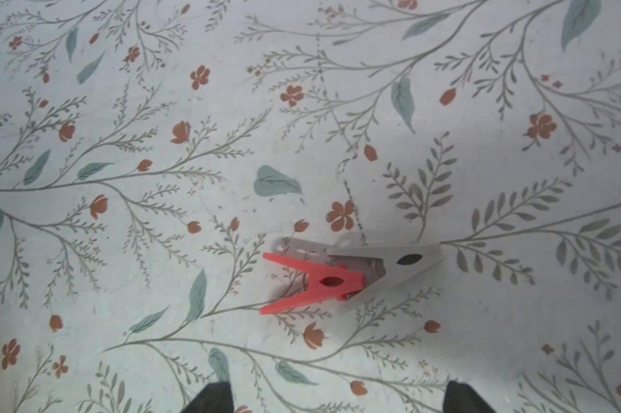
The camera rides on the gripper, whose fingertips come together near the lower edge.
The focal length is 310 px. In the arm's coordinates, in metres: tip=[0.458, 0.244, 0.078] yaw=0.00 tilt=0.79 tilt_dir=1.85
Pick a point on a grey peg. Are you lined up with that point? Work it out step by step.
Grey peg: pixel (397, 262)
Going straight down, the gripper lands at: (370, 376)
Offset right in the picture ≈ 0.016 m
Offset up in the picture ≈ 0.049 m
Picture right, in the arm's axes = (cos(yaw), sin(yaw)) = (cos(0.00), sin(0.00)) = (1.000, 0.000)
Picture up, in the arm's axes = (-sin(yaw), cos(yaw)) = (0.000, 1.000)
Move = offset right × picture right + offset up × picture up = 0.016 × (1.000, 0.000) + 0.049 × (0.000, 1.000) = (0.016, 0.049) m
Goal = tip + move = (0.458, 0.244) + (0.016, 0.049) = (0.474, 0.293) m
Distance to move = √(0.016² + 0.049²) = 0.052 m
Lined up (within 0.02 m)? 0.052 ≥ 0.02, so no
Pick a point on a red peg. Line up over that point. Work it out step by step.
Red peg: pixel (314, 283)
Going straight down, the gripper lands at: (370, 376)
Offset right in the picture ≈ -0.025 m
Offset up in the picture ≈ 0.041 m
Picture right, in the arm's axes = (cos(yaw), sin(yaw)) = (cos(0.00), sin(0.00)) = (1.000, 0.000)
Picture up, in the arm's axes = (-sin(yaw), cos(yaw)) = (0.000, 1.000)
Move = offset right × picture right + offset up × picture up = -0.025 × (1.000, 0.000) + 0.041 × (0.000, 1.000) = (-0.025, 0.041) m
Goal = tip + move = (0.458, 0.244) + (-0.025, 0.041) = (0.433, 0.285) m
Distance to move = √((-0.025)² + 0.041²) = 0.048 m
Lined up already (within 0.02 m)? 0.048 ≥ 0.02, so no
